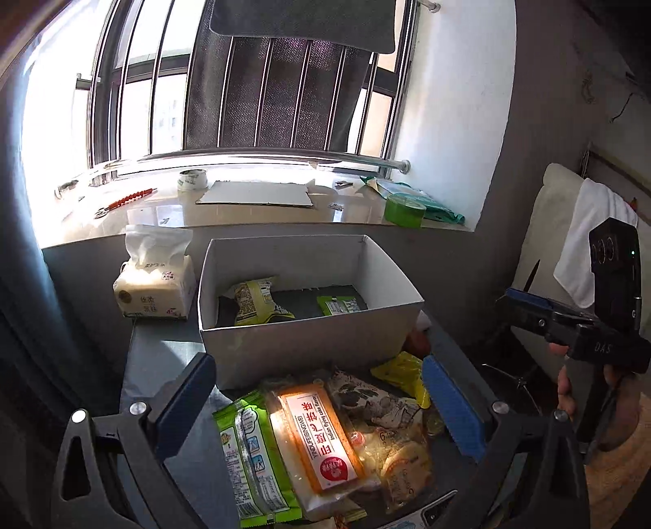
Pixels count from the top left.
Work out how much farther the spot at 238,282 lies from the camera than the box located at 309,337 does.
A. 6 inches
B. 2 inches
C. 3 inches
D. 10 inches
A.
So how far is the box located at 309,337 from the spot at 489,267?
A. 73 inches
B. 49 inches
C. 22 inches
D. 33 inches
D.
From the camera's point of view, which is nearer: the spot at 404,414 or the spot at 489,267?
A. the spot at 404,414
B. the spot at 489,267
A.
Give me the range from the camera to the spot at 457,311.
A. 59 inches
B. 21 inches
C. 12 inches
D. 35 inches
D.
